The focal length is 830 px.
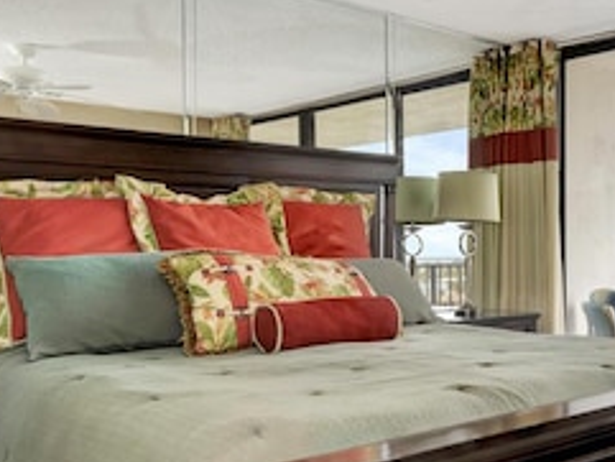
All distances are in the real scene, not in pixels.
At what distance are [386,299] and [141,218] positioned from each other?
937 mm

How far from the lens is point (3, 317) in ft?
9.70

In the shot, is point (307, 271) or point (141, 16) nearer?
point (307, 271)

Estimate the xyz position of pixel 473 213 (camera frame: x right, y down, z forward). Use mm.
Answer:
(914, -100, 4486)

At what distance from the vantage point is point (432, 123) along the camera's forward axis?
203 inches

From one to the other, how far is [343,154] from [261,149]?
458 mm

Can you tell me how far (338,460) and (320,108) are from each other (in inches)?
133

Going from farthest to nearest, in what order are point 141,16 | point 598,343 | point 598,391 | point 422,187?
point 422,187 → point 141,16 → point 598,343 → point 598,391

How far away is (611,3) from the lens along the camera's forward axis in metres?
4.22

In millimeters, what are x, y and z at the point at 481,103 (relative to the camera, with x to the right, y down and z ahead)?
(1108, -811, 5212)

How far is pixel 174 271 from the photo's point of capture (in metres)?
2.77

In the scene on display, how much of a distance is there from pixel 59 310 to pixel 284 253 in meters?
0.99

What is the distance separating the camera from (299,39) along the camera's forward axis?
4.45 meters

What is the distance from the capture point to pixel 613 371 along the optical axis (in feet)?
7.26

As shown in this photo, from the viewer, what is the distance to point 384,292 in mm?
3475

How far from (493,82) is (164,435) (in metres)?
3.96

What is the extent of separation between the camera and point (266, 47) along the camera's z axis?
4.35 meters

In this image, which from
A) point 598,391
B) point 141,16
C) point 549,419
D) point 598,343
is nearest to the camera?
point 549,419

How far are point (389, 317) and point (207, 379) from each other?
90 centimetres

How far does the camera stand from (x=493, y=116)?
515 cm

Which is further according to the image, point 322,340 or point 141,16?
point 141,16

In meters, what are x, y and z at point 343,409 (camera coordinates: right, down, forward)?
(0.08, 0.38, 1.74)

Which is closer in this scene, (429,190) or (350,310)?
(350,310)
